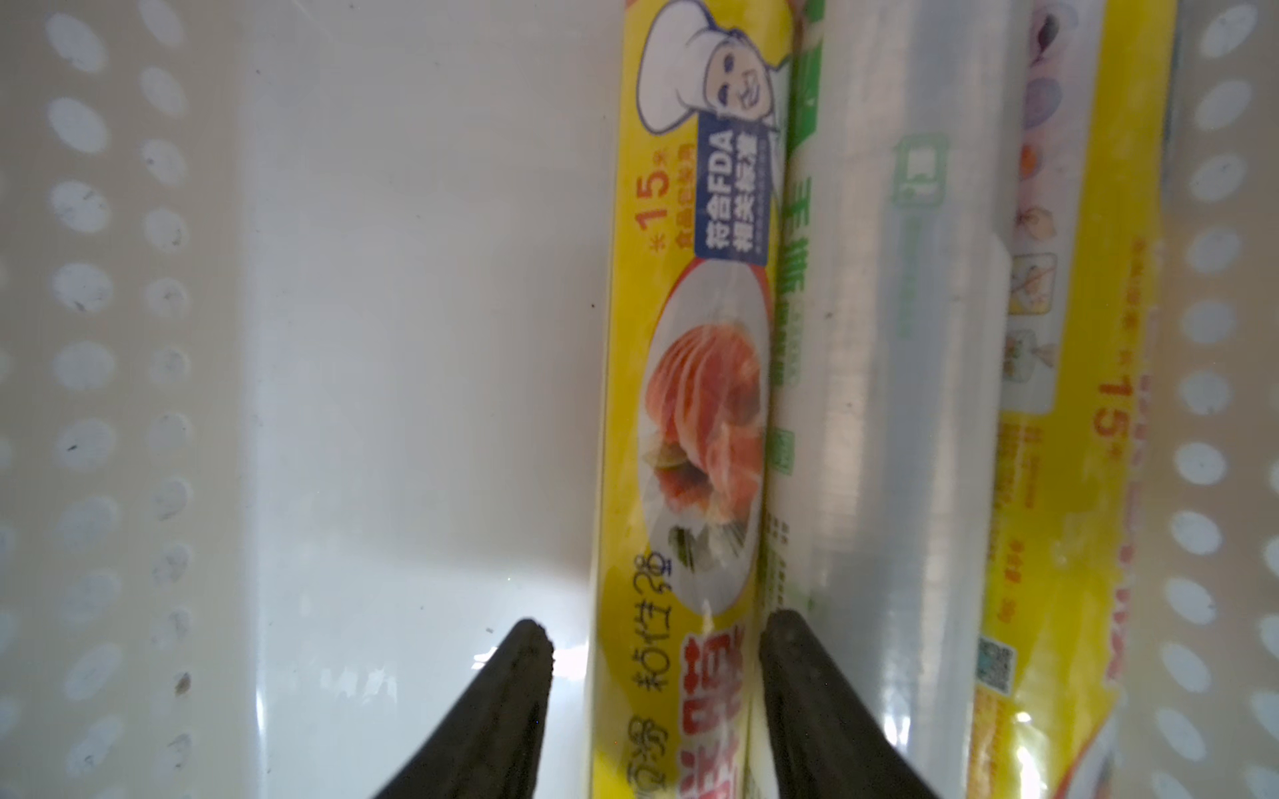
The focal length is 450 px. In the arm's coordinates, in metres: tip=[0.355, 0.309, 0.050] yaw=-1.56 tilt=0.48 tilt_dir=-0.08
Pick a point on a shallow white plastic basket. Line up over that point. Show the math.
Shallow white plastic basket: at (308, 190)
Where the gripper would land: (649, 648)
Gap right in the picture ≈ -0.093 m
Gap up in the picture ≈ 0.101 m
Picture right, in the arm's axes = (cos(yaw), sin(yaw)) = (cos(-1.56), sin(-1.56)) = (0.011, -1.000)
Picture up, in the arm's axes = (-sin(yaw), cos(yaw)) = (1.000, 0.011)
Move = gap right * picture right + gap up * picture up = -0.093 * (0.011, -1.000) + 0.101 * (1.000, 0.011) = (0.100, 0.094) m
Goal = tip + move = (0.355, 0.309) + (0.100, 0.094) = (0.455, 0.403) m
Distance to move = sqrt(0.100^2 + 0.094^2) = 0.137 m
Already lined up (within 0.02 m)? 0.137 >= 0.02, so no
